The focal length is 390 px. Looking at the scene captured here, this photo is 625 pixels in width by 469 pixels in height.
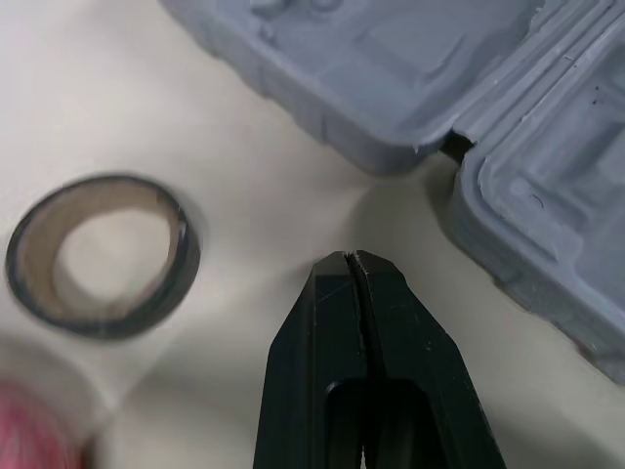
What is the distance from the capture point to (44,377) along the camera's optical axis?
0.09m

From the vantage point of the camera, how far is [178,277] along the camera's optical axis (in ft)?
0.33

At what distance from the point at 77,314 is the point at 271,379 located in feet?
0.20

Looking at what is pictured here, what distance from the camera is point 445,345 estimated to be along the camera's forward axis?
0.06 meters

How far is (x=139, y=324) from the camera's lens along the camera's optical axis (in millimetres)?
94

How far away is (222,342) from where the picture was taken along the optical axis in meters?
0.09

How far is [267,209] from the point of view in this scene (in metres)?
0.11

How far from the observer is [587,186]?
0.11m

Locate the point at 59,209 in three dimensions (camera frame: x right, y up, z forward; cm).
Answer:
(-7.0, 0.7, 10.4)

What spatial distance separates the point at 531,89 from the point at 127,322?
125mm

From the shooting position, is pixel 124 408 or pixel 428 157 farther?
pixel 428 157

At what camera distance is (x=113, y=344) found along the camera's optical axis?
0.303 ft

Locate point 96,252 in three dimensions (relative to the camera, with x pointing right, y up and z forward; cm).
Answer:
(-5.8, -0.5, 10.1)

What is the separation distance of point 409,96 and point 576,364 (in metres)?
0.09

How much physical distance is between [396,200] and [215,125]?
6.1 cm

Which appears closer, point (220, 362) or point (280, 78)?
point (220, 362)
